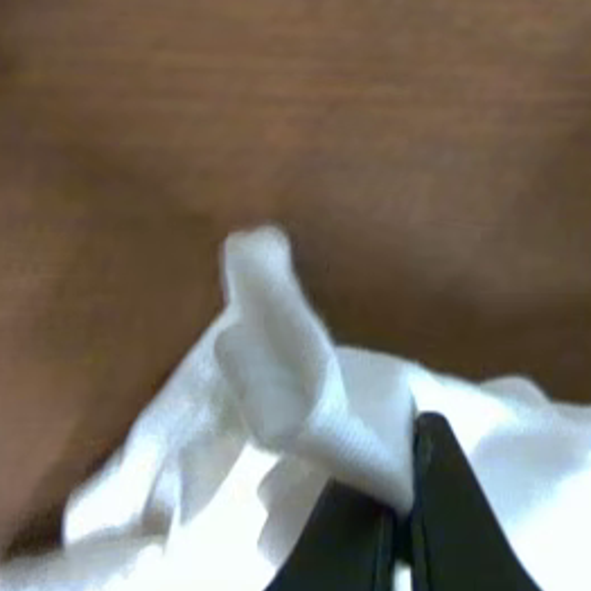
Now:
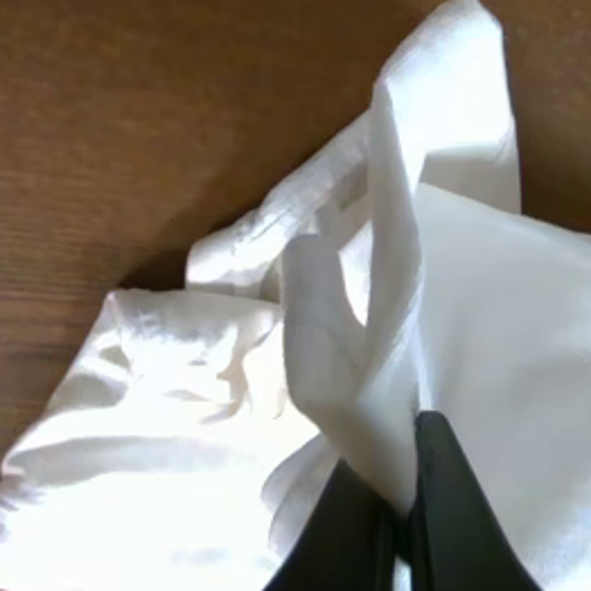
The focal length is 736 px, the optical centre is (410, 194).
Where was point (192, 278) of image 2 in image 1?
[70, 533]
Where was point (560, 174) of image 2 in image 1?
[404, 330]
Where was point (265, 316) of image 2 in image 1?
[147, 549]
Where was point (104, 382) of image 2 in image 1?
out of view
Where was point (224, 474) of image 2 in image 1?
out of view
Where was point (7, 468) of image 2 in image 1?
out of view
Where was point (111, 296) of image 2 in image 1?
out of view
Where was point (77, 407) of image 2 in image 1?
out of view
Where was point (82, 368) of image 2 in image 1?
out of view
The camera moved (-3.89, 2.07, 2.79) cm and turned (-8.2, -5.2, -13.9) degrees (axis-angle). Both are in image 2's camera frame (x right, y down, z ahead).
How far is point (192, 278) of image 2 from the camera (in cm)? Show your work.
Same point in image 1: (70, 533)
Lens distortion: small
With the camera's turn undone = (70, 533) rotated by (8.2, 5.2, 13.9) degrees = (108, 328)
Shift in x = 108 − 192 = -84 px
Pixels from centre = 108 − 410 = -302 px
Depth = (focal length × move right − pixels from centre × move ahead) ÷ shift = (736 × (-3.89) − (-302) × 2.79) ÷ (-84) = (-2863.04 − (-842.58)) ÷ (-84) = -2020.46 ÷ (-84) = 24.1 cm
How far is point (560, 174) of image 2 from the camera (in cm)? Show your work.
Same point in image 1: (404, 330)
Lens distortion: small
With the camera's turn undone = (404, 330) rotated by (8.2, 5.2, 13.9) degrees = (450, 227)
Shift in x = 450 − 560 = -110 px
Pixels from centre = 450 − 410 = 40 px
Depth = (focal length × move right − pixels from centre × move ahead) ÷ shift = (736 × (-3.89) − 40 × 2.79) ÷ (-110) = (-2863.04 − 111.6) ÷ (-110) = -2974.64 ÷ (-110) = 27.0 cm
